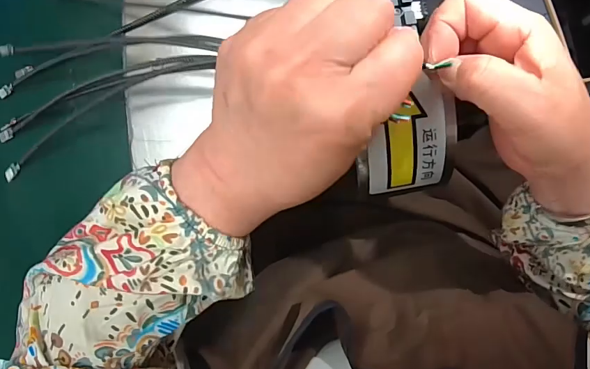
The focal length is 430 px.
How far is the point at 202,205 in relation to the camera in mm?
196

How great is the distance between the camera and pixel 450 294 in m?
0.249

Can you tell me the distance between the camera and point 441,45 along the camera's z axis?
0.597ft

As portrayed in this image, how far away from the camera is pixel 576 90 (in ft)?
0.511

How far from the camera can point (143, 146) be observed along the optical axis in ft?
0.922

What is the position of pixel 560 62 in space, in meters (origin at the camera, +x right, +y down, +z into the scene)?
(0.116, -0.055, 0.158)

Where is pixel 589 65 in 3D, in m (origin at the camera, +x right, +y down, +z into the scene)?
(0.494, -0.205, 0.584)

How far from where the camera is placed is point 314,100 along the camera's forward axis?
0.148m

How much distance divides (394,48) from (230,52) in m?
0.065

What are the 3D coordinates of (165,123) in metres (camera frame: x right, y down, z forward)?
(-0.089, -0.040, 0.279)

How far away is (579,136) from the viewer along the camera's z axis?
0.517 ft

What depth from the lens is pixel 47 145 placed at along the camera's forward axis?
31.7 centimetres

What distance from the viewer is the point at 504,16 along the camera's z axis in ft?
0.548
